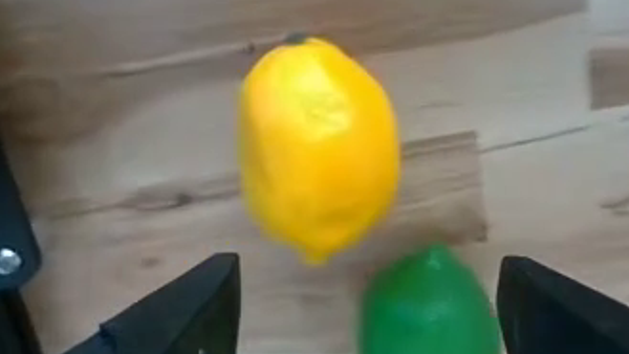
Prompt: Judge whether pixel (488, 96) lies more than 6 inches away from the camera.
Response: Yep.

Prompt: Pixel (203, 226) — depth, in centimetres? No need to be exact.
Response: 23 centimetres from the camera.

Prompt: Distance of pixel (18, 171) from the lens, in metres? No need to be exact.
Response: Its depth is about 0.22 metres.

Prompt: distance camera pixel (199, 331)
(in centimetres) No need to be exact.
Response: Maybe 8 centimetres.

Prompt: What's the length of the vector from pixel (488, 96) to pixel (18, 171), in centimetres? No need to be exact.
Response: 17 centimetres

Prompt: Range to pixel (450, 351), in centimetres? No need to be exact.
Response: 20 centimetres from the camera.

